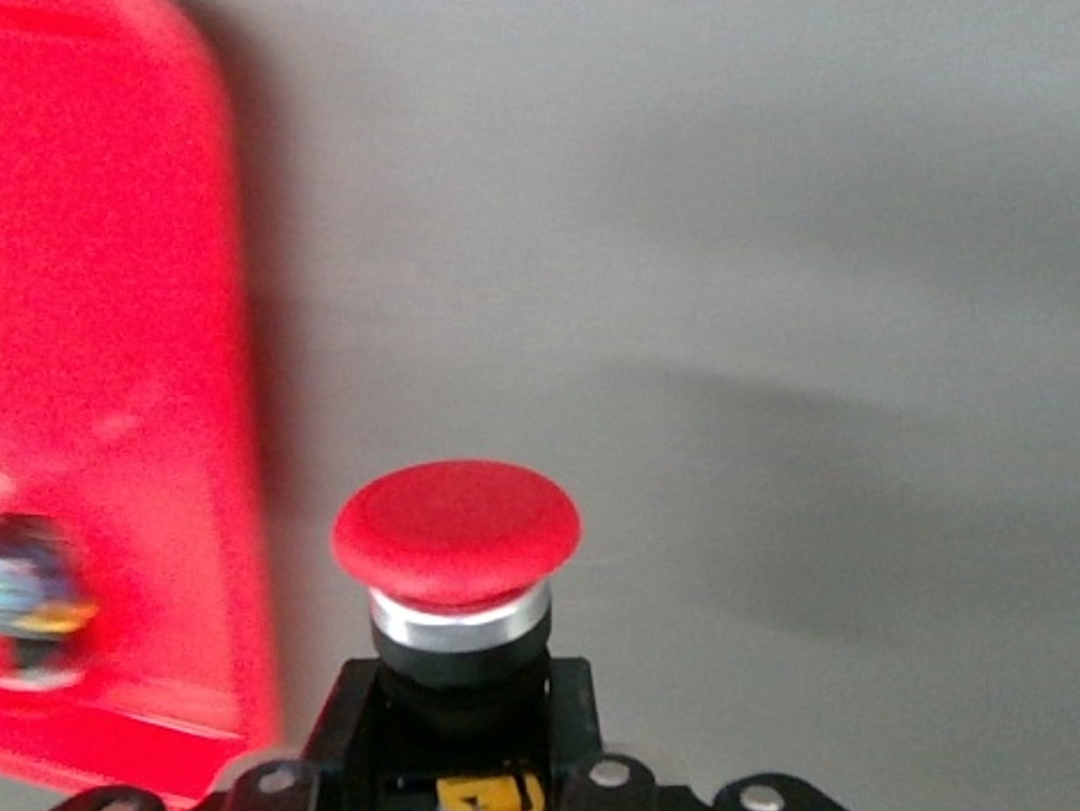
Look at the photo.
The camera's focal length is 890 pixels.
- In the camera's frame, with x forward, y left, z up, what is the (x, y, z) position of the red button in centimeters?
= [12.9, 1.0, -1.8]
